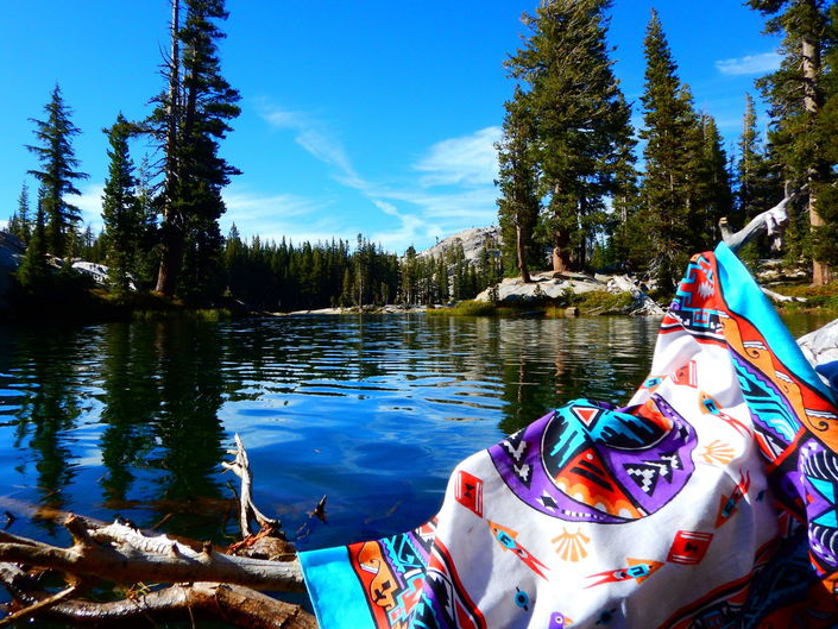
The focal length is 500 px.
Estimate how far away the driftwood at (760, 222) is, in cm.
180.5
